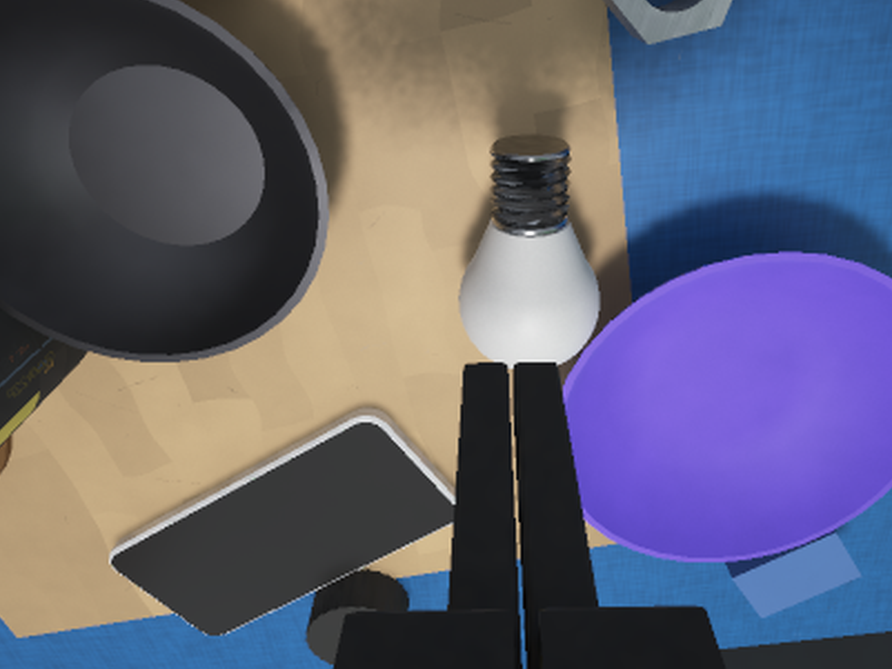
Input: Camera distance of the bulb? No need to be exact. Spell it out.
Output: nineteen centimetres
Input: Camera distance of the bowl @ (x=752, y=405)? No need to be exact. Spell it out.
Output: twenty-seven centimetres
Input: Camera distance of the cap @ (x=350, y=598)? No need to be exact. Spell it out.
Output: twenty-nine centimetres
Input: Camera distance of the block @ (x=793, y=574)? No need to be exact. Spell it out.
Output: twenty-nine centimetres
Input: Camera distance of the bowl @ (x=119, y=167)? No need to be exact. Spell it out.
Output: twenty-one centimetres
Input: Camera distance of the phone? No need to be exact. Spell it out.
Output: twenty-eight centimetres
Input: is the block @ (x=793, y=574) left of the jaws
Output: no
